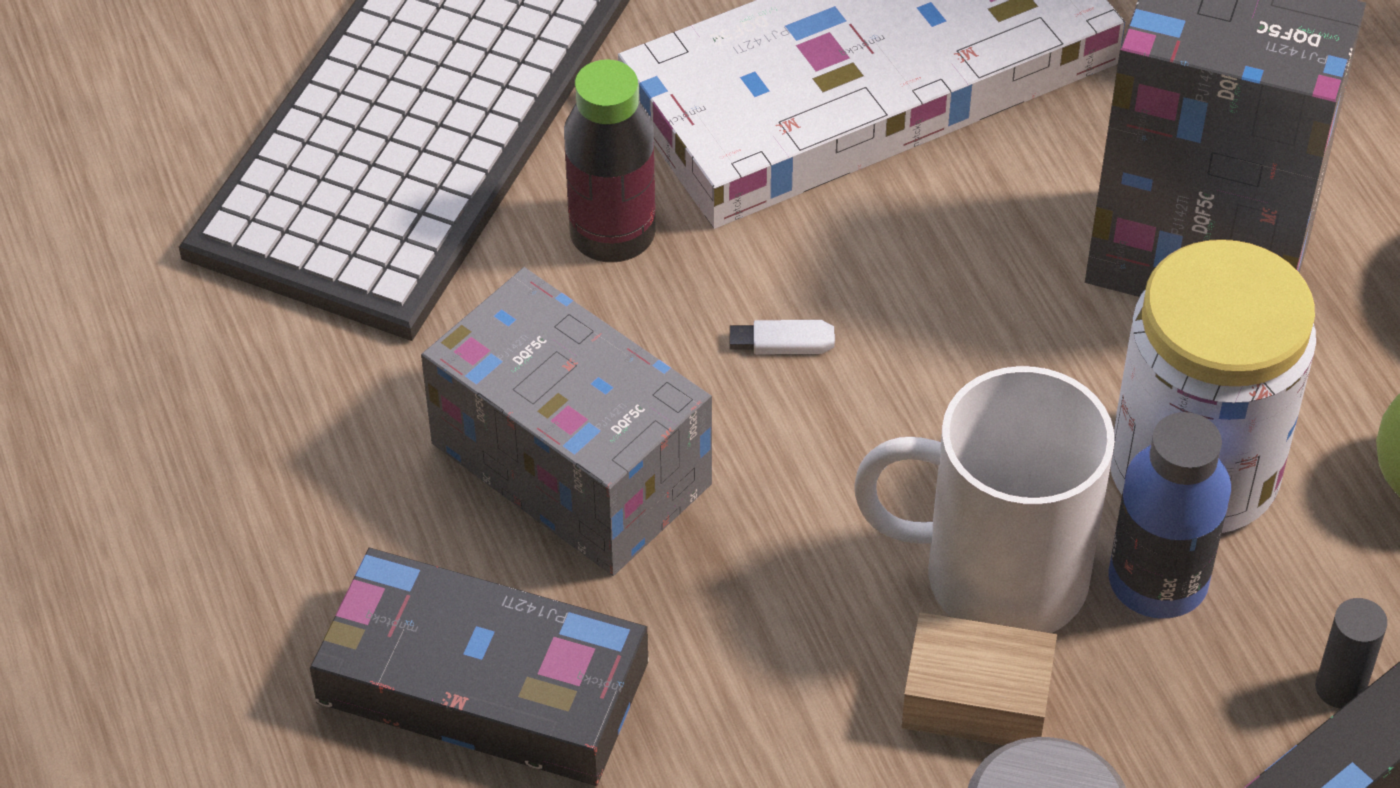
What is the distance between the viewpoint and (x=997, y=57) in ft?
5.164

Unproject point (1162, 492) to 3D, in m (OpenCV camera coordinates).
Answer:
(0.203, 0.043, 1.340)

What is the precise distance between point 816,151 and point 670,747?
34.0cm

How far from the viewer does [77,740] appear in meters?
1.365

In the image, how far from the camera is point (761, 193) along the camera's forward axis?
1.544m

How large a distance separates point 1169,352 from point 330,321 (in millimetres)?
424

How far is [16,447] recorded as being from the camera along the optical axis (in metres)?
1.464

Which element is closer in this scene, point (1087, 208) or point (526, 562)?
point (526, 562)

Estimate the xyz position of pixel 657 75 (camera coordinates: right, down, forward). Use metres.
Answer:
(-0.022, -0.163, 1.567)

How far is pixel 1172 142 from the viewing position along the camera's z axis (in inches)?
56.16

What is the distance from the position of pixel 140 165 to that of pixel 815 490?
15.75 inches

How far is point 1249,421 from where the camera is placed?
135.7cm

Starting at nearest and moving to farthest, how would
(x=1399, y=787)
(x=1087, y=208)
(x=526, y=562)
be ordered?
(x=1399, y=787), (x=526, y=562), (x=1087, y=208)

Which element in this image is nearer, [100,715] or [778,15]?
[100,715]

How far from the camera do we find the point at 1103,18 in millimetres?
1591

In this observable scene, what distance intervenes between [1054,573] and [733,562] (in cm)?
15.6

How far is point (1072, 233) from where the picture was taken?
1.544 meters
